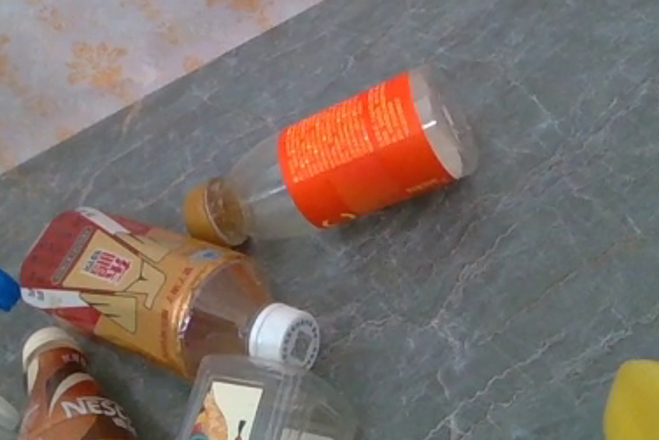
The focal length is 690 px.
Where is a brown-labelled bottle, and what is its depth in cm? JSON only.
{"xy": [172, 298], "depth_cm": 31.3}
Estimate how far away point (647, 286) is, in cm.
27.0
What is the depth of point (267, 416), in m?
0.25
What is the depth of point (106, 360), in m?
0.40
